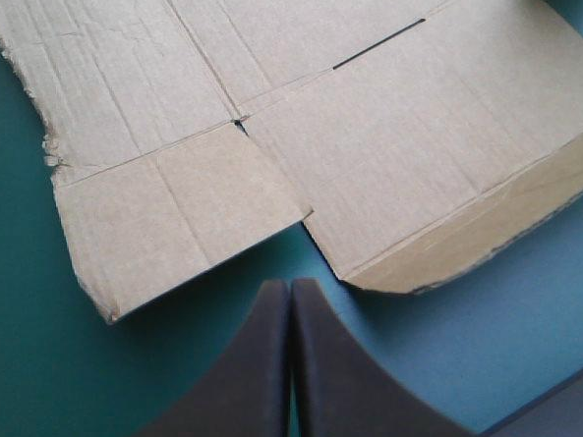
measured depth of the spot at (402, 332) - 20.4 cm.
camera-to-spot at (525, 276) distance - 20.6 cm.
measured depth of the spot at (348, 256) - 21.6 cm.
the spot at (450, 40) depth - 24.8 cm.
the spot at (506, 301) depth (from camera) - 20.3 cm.
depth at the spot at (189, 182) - 23.0 cm.
